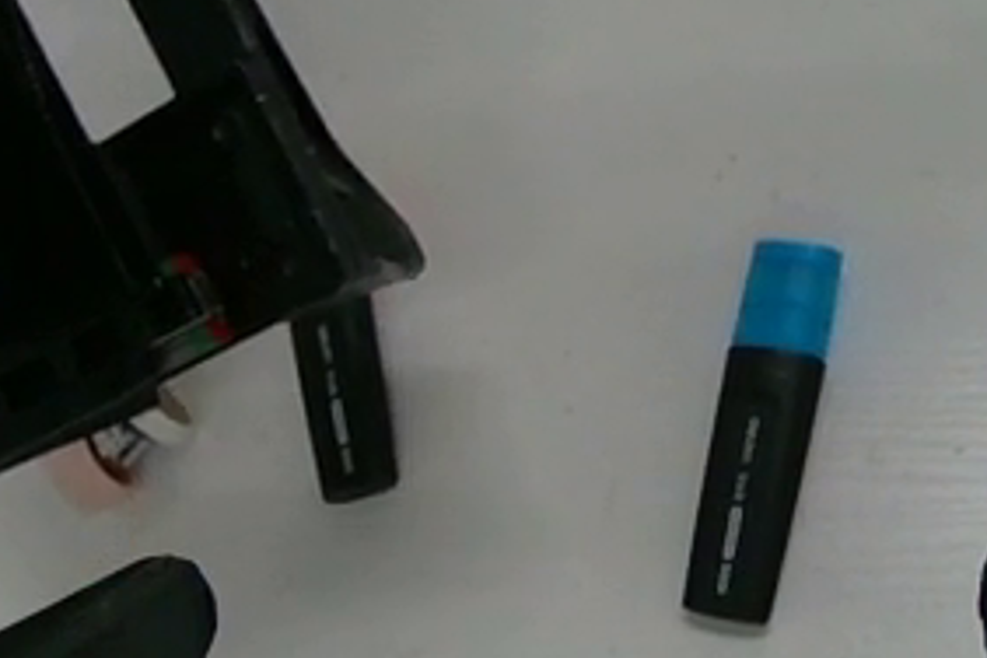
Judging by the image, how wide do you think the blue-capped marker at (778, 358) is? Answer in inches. approximately 1.0 in
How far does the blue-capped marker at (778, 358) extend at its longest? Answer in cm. approximately 10.4 cm
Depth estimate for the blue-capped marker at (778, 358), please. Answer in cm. approximately 37.5 cm
